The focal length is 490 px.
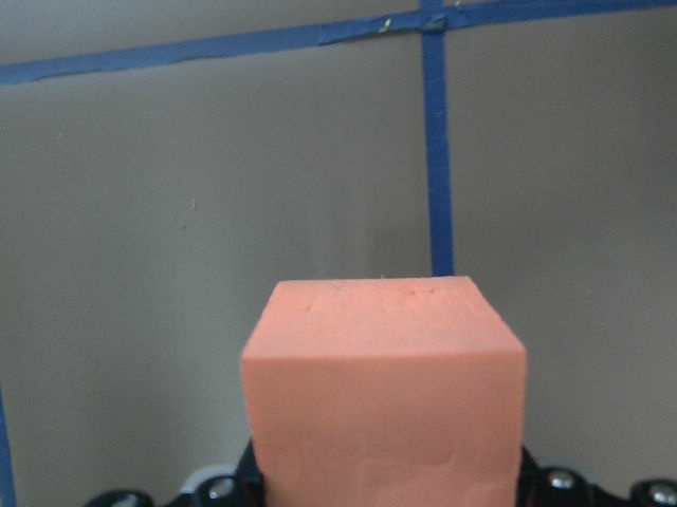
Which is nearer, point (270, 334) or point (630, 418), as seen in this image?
point (270, 334)

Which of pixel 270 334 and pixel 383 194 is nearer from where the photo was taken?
pixel 270 334

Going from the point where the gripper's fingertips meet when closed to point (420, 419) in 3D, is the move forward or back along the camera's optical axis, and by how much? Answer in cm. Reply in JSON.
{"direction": "back", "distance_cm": 5.8}

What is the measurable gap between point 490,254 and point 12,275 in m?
0.244

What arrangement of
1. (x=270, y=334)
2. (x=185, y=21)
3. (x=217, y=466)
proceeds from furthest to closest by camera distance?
(x=217, y=466) → (x=185, y=21) → (x=270, y=334)

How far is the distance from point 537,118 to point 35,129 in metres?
0.243

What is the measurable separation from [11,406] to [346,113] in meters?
0.239

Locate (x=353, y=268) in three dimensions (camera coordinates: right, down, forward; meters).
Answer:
(0.007, 0.006, 0.232)

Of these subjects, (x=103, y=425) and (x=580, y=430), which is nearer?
(x=580, y=430)

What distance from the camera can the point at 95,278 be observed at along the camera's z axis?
0.252 metres

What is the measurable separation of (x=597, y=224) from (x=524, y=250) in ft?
0.107

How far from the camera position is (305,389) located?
0.101 m

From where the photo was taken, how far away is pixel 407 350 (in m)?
0.098

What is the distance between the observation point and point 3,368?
265 mm

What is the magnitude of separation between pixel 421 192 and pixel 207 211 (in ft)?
0.338

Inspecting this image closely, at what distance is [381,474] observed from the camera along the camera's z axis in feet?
0.361

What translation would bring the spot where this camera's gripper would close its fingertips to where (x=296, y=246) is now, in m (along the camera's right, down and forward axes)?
(-0.033, -0.062, 0.074)

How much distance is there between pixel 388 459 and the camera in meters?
0.108

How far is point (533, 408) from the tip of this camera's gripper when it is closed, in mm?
103

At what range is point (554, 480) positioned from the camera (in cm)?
10.8

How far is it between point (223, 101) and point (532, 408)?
203 millimetres

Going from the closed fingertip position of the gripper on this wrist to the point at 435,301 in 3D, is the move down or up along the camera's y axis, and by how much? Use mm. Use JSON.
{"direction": "up", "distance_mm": 46}

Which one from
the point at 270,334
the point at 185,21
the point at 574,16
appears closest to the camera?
the point at 270,334

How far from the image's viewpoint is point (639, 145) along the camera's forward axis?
0.209 m

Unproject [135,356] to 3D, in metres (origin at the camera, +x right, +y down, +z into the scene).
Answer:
(-0.105, 0.052, 0.253)

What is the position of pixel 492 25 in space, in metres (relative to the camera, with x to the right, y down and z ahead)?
(0.066, -0.099, 0.212)

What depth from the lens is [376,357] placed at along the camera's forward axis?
0.097 meters
